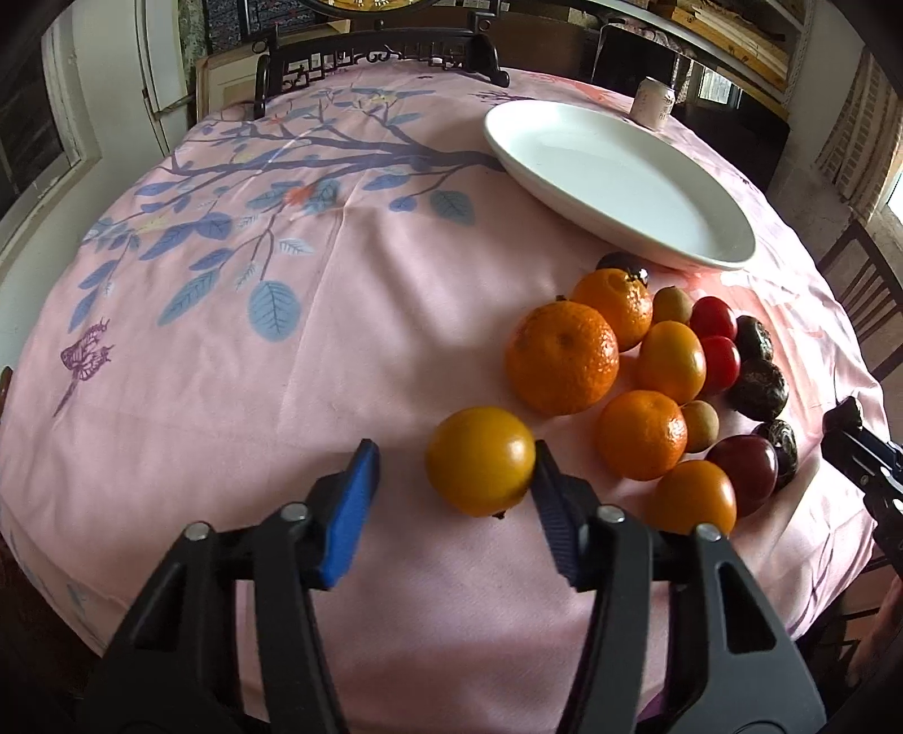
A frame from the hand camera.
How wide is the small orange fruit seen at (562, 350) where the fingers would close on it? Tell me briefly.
roughly 1.7 inches
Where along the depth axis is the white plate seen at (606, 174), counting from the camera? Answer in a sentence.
That's 10.0 inches.
